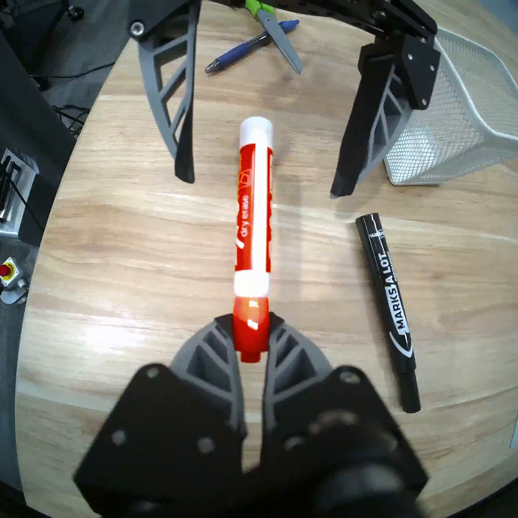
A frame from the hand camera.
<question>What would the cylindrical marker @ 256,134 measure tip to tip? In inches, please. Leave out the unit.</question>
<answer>4.7</answer>
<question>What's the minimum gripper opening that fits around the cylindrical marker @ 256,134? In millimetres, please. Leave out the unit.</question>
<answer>16</answer>
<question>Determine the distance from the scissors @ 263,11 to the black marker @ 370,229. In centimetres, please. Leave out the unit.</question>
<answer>26.8</answer>
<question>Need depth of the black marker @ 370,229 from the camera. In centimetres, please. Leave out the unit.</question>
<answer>19.9</answer>
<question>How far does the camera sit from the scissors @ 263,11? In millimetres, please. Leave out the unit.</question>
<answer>243</answer>
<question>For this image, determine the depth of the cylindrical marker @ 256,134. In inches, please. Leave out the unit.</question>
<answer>5.0</answer>
